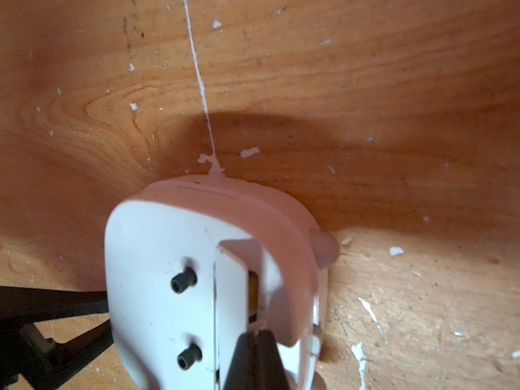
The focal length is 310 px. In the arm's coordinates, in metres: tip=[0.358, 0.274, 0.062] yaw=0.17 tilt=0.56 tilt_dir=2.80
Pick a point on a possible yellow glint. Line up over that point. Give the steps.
Possible yellow glint: at (254, 286)
Where the gripper would land: (312, 276)
Gap right in the picture ≈ -0.003 m
Gap up in the picture ≈ 0.018 m, after correcting for the viewing angle (in raw pixels, the point is below the landing spot)
Picture right, in the arm's axes = (cos(yaw), sin(yaw)) = (cos(0.17), sin(0.17)) = (0.986, 0.169)
Picture up, in the arm's axes = (-sin(yaw), cos(yaw)) = (-0.169, 0.986)
Move = gap right · picture right + gap up · picture up = -0.003 · (0.986, 0.169) + 0.018 · (-0.169, 0.986) = (-0.006, 0.017) m
Target = tip + move = (0.358, 0.274) + (-0.006, 0.017) = (0.352, 0.291) m
Length of the move = √((-0.006)² + 0.017²) = 0.018 m
Lined up before moving (within 0.02 m)? 0.018 < 0.02, so yes
